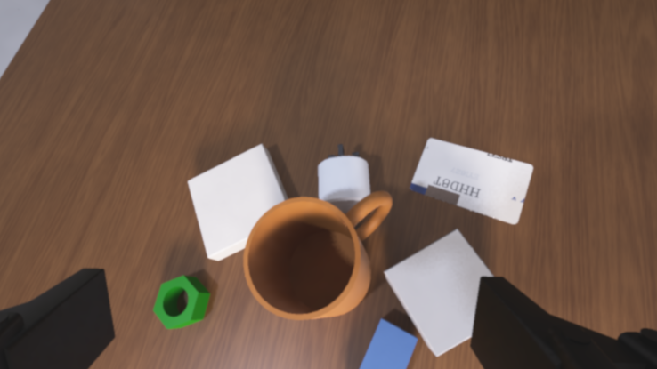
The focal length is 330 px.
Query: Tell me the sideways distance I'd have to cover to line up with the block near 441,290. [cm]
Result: right: 8.5
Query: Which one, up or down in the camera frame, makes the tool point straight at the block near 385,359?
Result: down
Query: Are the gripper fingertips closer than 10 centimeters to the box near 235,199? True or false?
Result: false
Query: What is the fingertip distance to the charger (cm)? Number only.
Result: 17.7
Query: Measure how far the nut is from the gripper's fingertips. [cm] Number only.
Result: 24.5
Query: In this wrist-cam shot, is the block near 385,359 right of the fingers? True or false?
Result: true
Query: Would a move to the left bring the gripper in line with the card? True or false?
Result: false
